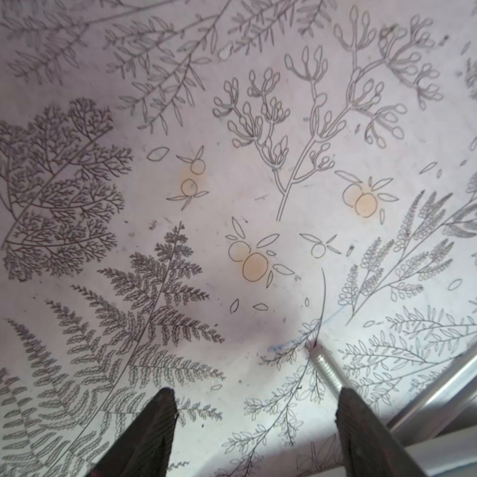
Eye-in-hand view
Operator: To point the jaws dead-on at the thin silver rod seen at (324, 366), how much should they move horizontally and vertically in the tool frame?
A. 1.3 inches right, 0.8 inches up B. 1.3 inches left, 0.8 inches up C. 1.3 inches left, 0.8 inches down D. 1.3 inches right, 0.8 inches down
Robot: D
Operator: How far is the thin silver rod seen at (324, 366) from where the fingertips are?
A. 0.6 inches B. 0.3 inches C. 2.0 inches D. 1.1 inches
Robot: C
